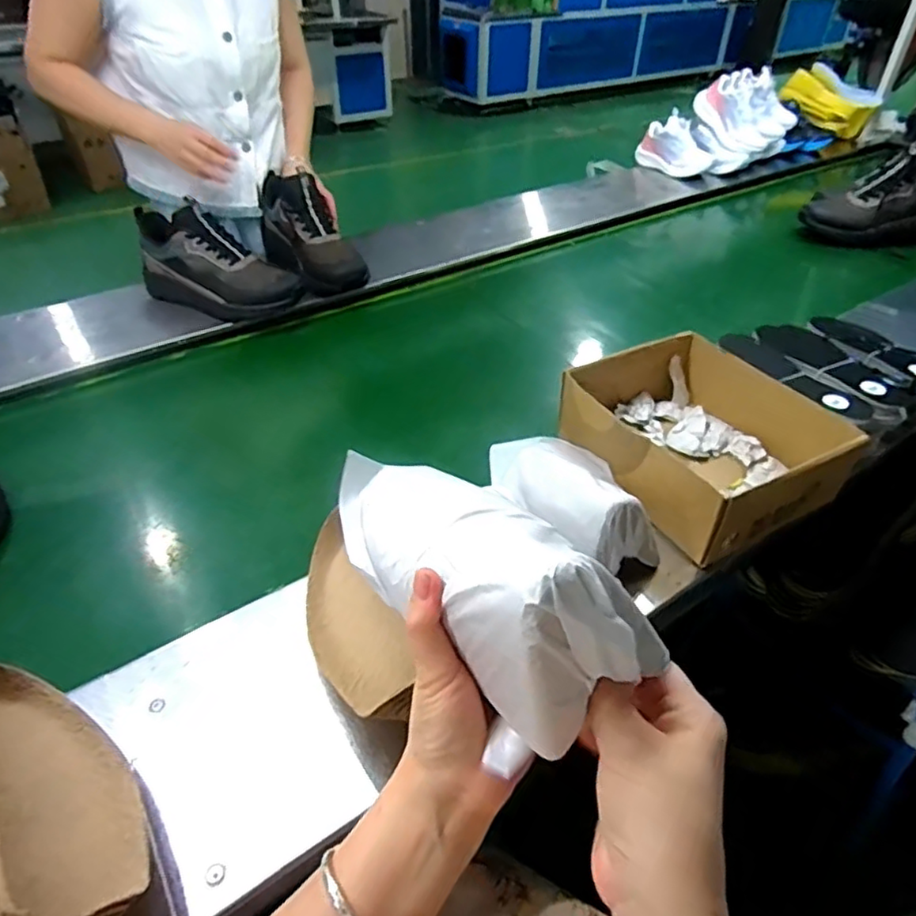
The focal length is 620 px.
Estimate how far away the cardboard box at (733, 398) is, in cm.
75.6
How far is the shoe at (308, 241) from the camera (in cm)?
114.3
